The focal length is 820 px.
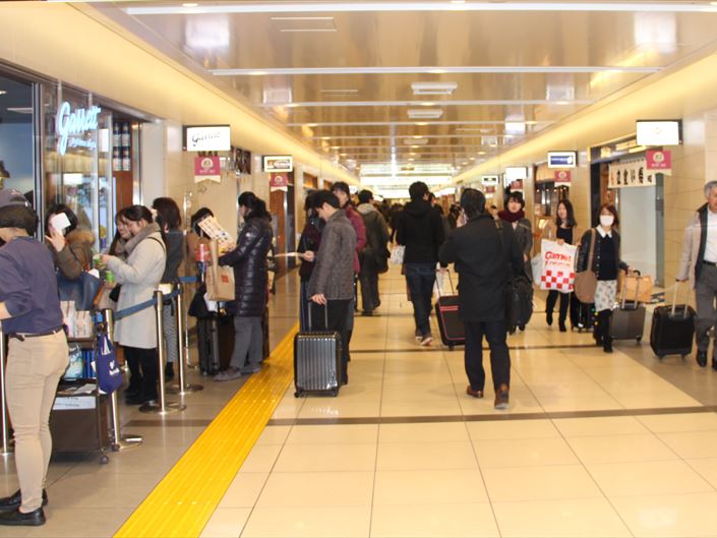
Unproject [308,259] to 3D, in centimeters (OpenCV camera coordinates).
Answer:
(-45, -8, 746)

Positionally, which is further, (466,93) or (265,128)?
(265,128)

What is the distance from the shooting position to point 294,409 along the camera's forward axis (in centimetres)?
621

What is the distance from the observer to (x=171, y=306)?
23.6 ft

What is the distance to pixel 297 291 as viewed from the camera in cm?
1577

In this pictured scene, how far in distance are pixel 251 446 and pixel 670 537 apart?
258 centimetres

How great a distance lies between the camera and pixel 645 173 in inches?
444

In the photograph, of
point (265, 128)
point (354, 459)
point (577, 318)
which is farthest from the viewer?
point (265, 128)

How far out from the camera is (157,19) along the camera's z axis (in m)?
6.76

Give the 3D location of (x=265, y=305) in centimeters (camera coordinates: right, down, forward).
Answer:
(-85, 34, 756)

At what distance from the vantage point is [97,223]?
26.7ft

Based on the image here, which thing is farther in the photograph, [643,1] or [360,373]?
[360,373]

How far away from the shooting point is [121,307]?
238 inches

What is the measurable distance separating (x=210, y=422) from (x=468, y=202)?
2.48 m

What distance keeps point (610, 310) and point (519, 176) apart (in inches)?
512

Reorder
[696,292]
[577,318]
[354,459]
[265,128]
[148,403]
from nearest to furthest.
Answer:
[354,459] < [148,403] < [696,292] < [577,318] < [265,128]

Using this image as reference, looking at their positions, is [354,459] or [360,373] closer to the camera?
[354,459]

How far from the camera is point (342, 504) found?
4.13 meters

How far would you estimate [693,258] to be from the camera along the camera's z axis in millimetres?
7319

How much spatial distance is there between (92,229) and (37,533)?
458 centimetres

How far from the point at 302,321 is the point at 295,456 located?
300 cm

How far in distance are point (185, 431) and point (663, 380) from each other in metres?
4.00

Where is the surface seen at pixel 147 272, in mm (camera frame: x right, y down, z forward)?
(-1506, 22, 5899)
